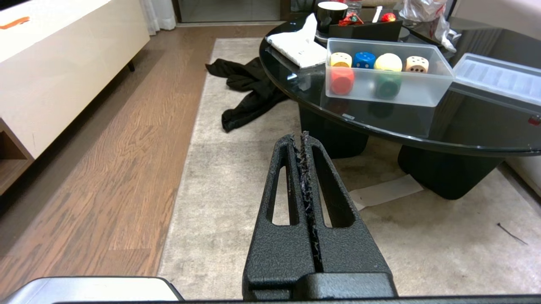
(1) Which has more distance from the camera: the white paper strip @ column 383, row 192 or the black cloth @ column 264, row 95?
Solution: The black cloth
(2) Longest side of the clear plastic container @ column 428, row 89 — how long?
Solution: 246 millimetres
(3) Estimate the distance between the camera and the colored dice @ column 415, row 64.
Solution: 642 millimetres
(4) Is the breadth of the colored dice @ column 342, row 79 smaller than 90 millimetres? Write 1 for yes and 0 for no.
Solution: 1
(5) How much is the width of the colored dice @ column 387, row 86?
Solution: 50 millimetres
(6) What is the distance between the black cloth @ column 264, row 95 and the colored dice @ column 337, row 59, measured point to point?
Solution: 669 millimetres
